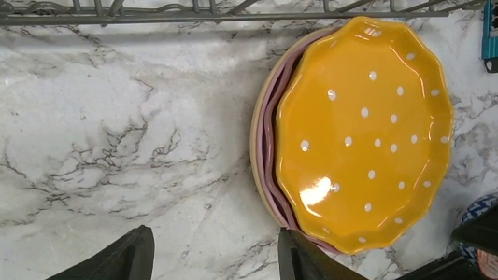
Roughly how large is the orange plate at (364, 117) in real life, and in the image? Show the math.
True span ≈ 19.3 cm
Edges: (352, 253), (373, 20)
Span in pixels = √((373 - 352)² + (253 - 20)²) = 234 px
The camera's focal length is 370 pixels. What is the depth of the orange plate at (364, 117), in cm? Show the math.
Distance from the camera = focal length · true span / span in pixels = 370 · 19.3 / 234 = 30.5 cm
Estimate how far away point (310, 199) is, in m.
0.305
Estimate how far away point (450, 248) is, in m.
0.509
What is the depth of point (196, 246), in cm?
31.1
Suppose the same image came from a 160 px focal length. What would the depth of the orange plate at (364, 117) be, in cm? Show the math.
Distance from the camera = focal length · true span / span in pixels = 160 · 19.3 / 234 = 13.2 cm
